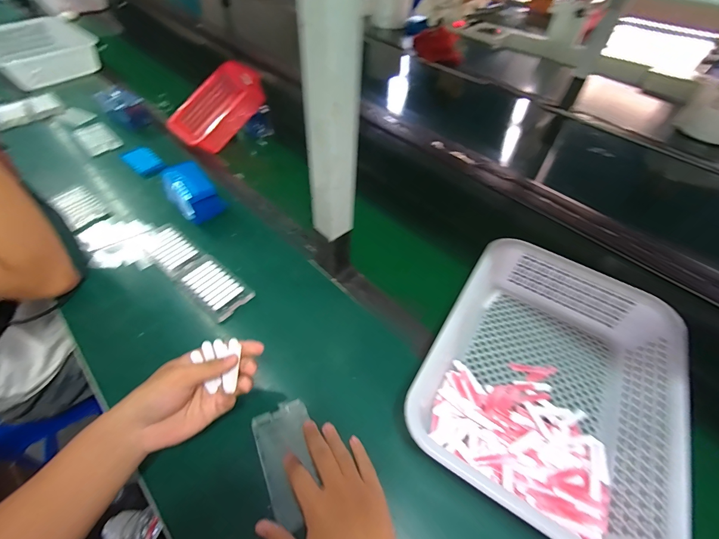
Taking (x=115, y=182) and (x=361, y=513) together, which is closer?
(x=361, y=513)

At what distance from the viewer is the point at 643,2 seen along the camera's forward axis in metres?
1.613

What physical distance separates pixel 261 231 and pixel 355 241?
23.6 centimetres

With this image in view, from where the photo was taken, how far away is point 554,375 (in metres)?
0.472

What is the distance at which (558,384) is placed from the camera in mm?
463

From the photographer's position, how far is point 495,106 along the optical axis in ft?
7.625

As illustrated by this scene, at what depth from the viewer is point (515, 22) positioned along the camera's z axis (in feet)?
5.359

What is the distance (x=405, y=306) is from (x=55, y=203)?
0.756 m

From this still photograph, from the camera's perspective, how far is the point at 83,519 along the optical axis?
315 millimetres

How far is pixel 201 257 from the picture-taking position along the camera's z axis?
0.570 m

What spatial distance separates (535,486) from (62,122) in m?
1.251

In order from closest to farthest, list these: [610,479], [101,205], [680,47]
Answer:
[610,479]
[101,205]
[680,47]

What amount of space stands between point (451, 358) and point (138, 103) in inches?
37.11

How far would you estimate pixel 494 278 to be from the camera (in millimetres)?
567

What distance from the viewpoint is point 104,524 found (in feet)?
1.507

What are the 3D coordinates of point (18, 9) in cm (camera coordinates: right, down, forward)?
(-143.1, -109.1, 139.4)

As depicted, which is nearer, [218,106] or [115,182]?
[115,182]

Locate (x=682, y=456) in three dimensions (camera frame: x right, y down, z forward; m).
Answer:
(0.328, 0.189, 0.337)

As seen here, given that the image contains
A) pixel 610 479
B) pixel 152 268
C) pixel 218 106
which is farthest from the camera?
pixel 218 106

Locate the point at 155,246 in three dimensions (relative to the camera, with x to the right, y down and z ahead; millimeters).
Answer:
(-365, -41, 595)

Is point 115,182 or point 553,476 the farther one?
point 115,182

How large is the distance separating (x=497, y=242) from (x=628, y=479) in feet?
1.060

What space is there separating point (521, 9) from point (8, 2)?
7.423 feet
